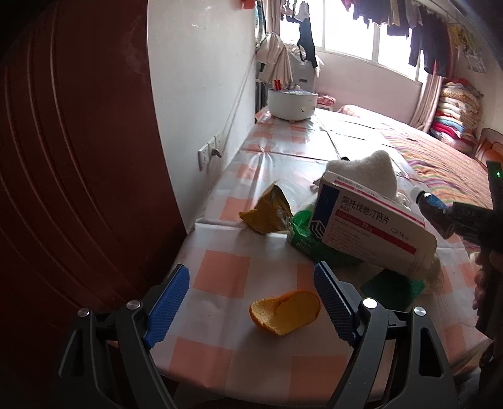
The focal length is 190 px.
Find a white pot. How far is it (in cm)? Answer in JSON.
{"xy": [292, 102], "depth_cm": 59.7}
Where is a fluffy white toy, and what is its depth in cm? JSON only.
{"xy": [371, 173], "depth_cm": 20.0}
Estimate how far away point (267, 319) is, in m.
0.165
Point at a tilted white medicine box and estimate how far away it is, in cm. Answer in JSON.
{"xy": [371, 233], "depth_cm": 17.1}
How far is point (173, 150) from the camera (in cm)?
52.9
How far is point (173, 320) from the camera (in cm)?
16.4
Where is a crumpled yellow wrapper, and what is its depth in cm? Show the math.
Pixel: (267, 214)
Edge pixels: (254, 231), (287, 201)
Size in the image = √((287 - 254)² + (231 - 201)²) = 45 px
Actual size ≈ 5.9 cm
Depth = focal length × actual size / size in the image = 190 × 5.9 / 45 = 24.9 cm
